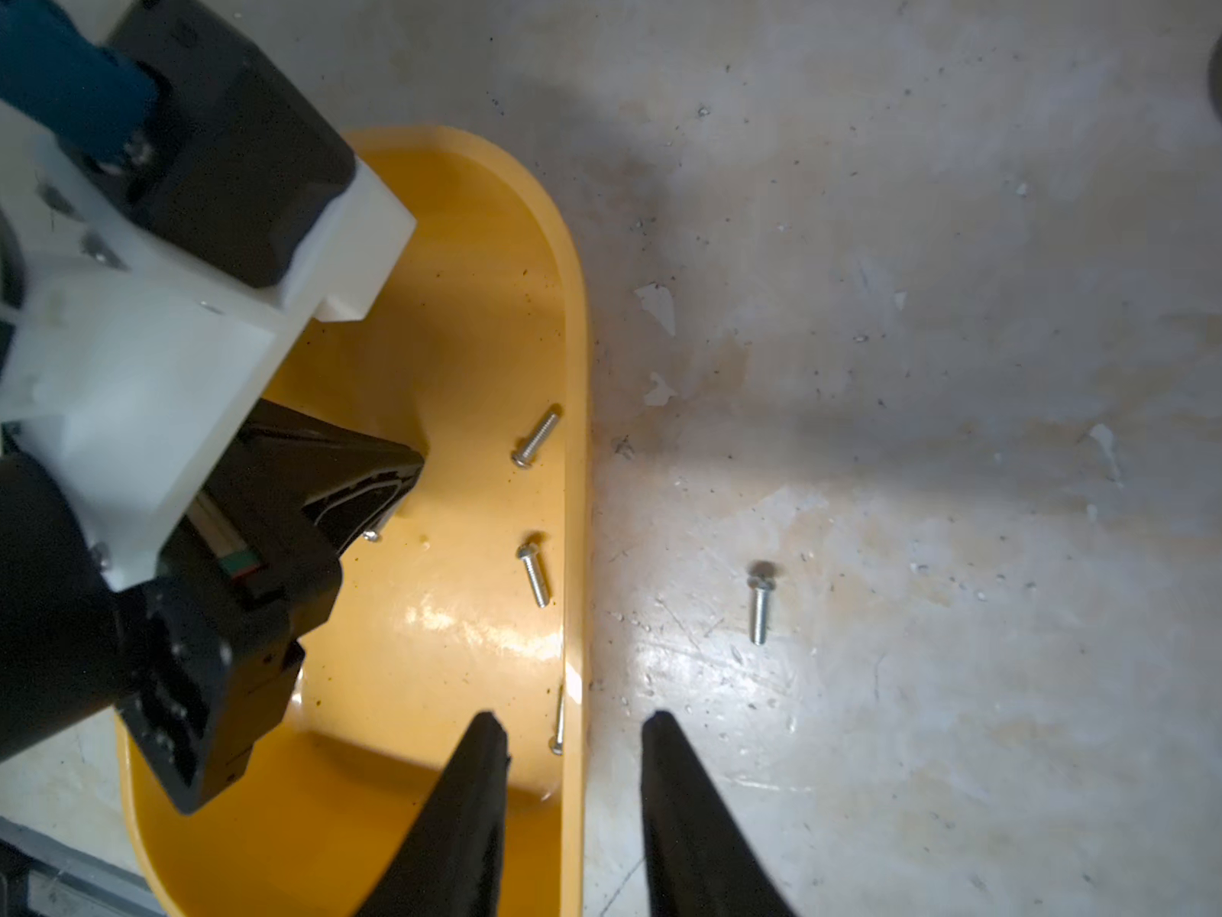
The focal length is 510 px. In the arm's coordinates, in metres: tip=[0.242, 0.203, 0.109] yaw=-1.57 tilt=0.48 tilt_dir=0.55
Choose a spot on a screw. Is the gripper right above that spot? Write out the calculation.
Screw: at (528, 552)
Spot straight below the gripper: (586, 652)
Gap right in the image ≈ -0.034 m
Gap up in the image ≈ 0.009 m
Image right, in the arm's axes = (cos(yaw), sin(yaw)) = (cos(-1.57), sin(-1.57)) = (0.001, -1.000)
Image up, in the arm's axes = (-sin(yaw), cos(yaw)) = (1.000, 0.001)
Move = gap right * image right + gap up * image up = -0.034 * (0.001, -1.000) + 0.009 * (1.000, 0.001) = (0.009, 0.034) m
Goal = tip + move = (0.242, 0.203) + (0.009, 0.034) = (0.251, 0.237) m
Distance to move = sqrt(0.009^2 + 0.034^2) = 0.035 m
Lined up (within 0.02 m)? 0.035 >= 0.02, so no
